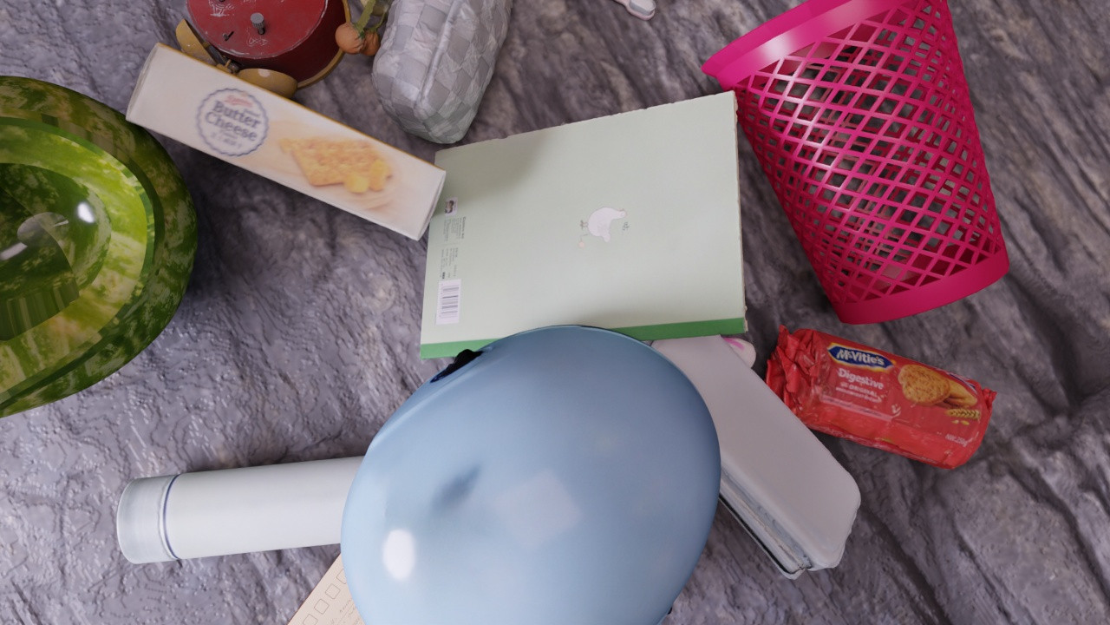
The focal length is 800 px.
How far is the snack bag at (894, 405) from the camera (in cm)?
63.3
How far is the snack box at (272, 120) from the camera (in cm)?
58.7
